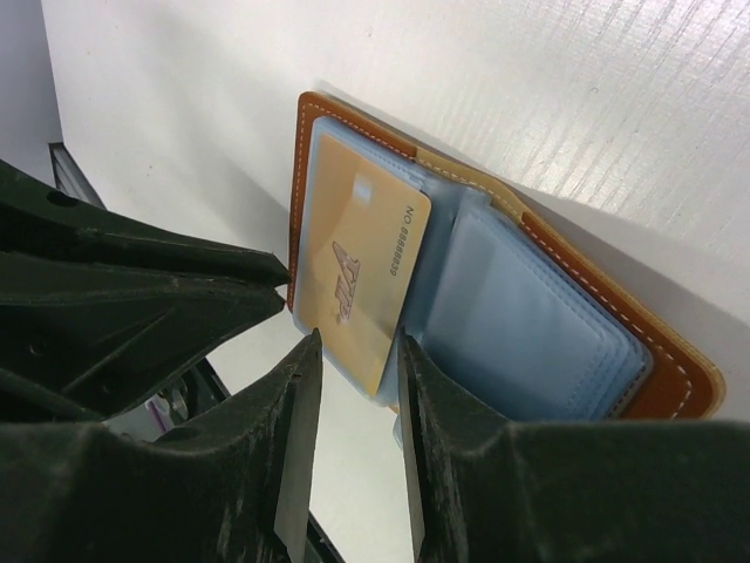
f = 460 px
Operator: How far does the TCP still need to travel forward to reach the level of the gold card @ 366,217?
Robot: Roughly 3.1 cm.
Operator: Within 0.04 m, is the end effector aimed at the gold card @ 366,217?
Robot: yes
